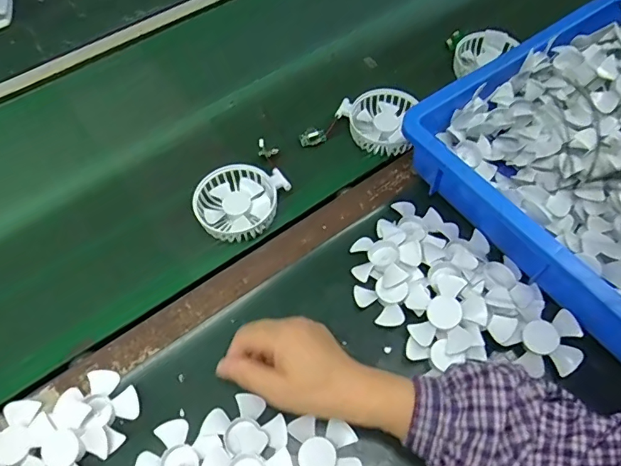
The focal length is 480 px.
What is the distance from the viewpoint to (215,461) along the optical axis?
0.400 metres

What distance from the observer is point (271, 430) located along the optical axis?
16.36 inches

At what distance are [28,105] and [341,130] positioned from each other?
422 mm

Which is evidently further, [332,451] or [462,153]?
[462,153]

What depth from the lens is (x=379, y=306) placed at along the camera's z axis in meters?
0.481

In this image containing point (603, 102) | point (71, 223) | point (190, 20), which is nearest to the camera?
point (603, 102)

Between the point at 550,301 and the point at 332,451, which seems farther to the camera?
the point at 550,301

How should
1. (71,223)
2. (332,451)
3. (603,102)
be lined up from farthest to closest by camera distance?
1. (71,223)
2. (603,102)
3. (332,451)

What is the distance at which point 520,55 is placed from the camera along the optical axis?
1.804 ft

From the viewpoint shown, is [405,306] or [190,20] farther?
[190,20]

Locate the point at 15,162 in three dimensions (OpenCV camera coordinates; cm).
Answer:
(-35.3, -8.4, 57.0)

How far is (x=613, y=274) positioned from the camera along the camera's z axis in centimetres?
45.6

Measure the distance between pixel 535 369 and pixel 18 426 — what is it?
1.531ft

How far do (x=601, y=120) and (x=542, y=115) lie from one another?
0.058 meters

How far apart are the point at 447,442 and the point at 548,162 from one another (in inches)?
12.52

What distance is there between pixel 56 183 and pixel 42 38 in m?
0.325

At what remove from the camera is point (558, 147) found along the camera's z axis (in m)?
0.507

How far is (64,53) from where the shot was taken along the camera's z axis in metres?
0.729

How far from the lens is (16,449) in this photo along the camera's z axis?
0.407 m

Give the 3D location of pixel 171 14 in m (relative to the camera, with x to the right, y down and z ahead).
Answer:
(-0.224, -0.353, 0.768)

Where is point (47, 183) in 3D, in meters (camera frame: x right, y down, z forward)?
(-0.313, -0.059, 0.566)

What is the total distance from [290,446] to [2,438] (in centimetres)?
24.8

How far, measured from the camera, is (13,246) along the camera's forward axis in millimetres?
546
